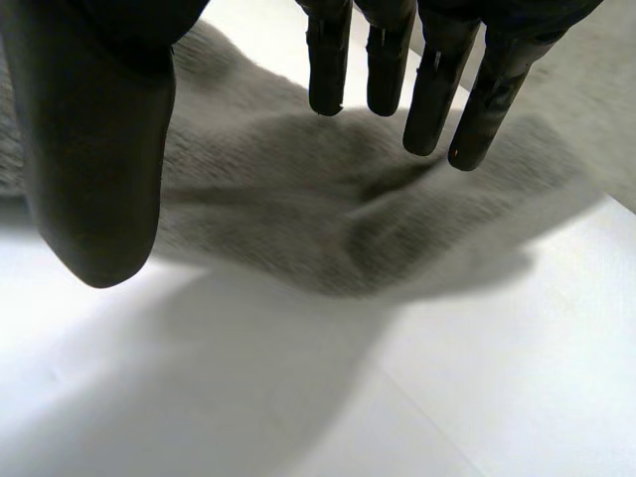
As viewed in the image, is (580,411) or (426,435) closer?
(426,435)

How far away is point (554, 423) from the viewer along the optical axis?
19.5cm

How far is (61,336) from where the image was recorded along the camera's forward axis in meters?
0.13

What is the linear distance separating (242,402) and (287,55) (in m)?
0.34

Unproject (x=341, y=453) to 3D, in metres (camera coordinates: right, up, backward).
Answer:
(0.010, -0.079, -0.141)

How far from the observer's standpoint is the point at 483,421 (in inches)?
6.98

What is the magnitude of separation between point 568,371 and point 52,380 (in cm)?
25.6

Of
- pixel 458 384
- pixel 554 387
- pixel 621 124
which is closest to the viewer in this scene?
pixel 458 384

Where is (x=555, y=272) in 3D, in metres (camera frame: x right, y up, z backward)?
(0.187, -0.029, -0.302)

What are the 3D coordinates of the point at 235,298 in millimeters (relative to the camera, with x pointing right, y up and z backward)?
(-34, -27, -165)

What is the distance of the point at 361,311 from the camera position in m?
0.19

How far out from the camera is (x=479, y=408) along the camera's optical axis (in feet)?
0.59

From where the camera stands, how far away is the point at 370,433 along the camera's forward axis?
150 mm

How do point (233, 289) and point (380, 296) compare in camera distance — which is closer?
point (233, 289)

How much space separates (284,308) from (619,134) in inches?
22.63

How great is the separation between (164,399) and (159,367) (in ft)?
0.04

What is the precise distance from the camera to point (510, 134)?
22.5 centimetres

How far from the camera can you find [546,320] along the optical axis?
0.826 feet

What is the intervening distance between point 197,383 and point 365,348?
76 millimetres

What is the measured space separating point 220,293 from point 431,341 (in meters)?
0.11

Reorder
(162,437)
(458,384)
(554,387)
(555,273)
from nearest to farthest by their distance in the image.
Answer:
(162,437) < (458,384) < (554,387) < (555,273)

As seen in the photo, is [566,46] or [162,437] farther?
[566,46]

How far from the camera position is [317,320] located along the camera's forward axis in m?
0.18
